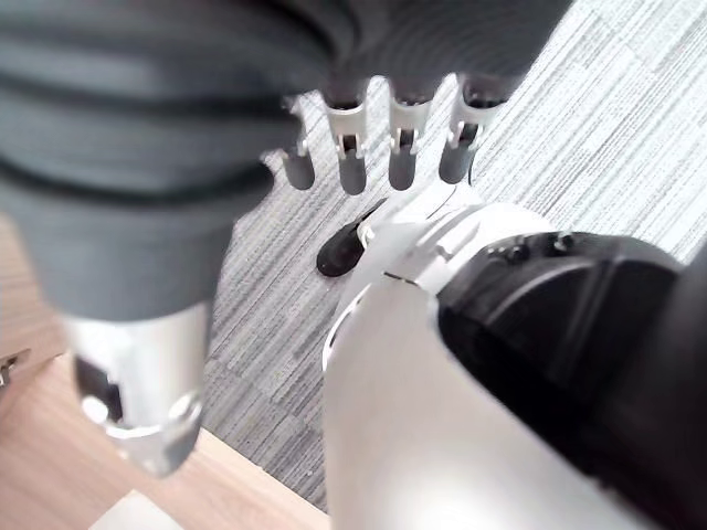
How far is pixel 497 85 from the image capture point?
0.105m

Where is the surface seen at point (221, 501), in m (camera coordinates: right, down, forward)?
(-0.181, 0.346, 0.554)

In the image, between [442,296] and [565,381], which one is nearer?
[565,381]

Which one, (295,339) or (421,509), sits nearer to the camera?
(421,509)

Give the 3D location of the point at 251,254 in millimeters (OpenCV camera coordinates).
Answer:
(-134, -45, 548)

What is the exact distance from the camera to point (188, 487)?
54.3cm

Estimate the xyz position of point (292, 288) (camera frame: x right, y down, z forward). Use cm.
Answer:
(-7.1, 1.0, 55.6)

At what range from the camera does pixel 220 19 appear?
44 mm

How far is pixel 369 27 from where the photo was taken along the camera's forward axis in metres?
0.063

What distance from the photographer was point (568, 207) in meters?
0.547

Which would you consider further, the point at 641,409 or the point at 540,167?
the point at 540,167

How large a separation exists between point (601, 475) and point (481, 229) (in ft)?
0.252

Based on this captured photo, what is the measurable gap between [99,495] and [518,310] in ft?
2.176

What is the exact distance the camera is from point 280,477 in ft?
1.921

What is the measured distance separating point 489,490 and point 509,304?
0.041 metres

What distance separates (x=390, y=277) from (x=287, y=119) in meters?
0.082

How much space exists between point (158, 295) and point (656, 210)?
75.3 cm

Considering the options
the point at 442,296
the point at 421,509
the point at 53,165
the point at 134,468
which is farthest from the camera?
the point at 134,468

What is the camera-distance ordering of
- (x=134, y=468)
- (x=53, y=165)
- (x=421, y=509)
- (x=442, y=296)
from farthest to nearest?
(x=134, y=468) → (x=442, y=296) → (x=421, y=509) → (x=53, y=165)

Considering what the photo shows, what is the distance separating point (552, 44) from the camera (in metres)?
0.528

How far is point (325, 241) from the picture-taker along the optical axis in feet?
1.811

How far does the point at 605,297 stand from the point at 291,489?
63.0cm

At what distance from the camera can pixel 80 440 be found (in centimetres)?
50.6
